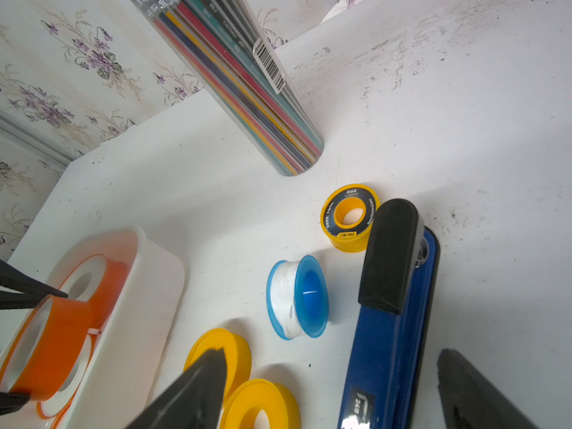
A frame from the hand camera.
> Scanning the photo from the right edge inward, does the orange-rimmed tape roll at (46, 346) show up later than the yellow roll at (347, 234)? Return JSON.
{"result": "yes"}
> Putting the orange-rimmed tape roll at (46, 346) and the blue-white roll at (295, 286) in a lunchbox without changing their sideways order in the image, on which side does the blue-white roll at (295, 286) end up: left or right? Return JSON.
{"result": "right"}
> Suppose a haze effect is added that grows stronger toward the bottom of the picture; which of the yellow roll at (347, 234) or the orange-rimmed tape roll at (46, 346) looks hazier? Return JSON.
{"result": "the orange-rimmed tape roll"}
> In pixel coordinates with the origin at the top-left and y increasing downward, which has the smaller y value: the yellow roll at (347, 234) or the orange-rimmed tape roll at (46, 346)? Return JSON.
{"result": "the yellow roll"}
